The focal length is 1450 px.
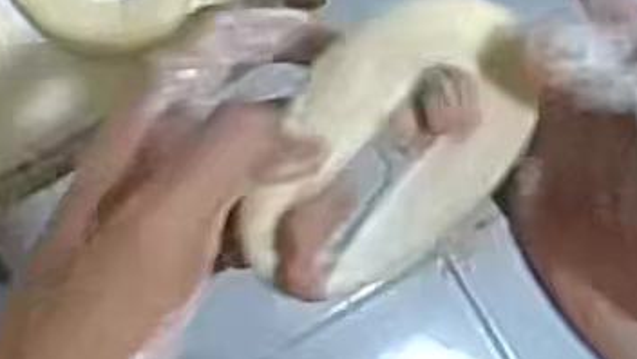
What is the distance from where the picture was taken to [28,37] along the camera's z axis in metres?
0.56

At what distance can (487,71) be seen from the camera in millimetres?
369

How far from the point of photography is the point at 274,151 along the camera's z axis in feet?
1.26

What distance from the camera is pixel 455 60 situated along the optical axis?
370mm

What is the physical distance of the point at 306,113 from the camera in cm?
38.3

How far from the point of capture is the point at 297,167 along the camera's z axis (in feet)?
1.26

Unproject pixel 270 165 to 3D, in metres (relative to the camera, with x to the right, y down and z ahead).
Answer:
(-0.013, -0.004, 0.386)

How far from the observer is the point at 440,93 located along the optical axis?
372mm

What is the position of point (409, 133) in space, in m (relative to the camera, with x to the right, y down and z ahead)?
(0.024, -0.012, 0.377)

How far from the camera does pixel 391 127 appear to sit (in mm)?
378

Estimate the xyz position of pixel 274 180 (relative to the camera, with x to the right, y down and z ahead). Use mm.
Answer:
(-12, 0, 387)

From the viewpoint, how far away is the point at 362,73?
0.38 metres
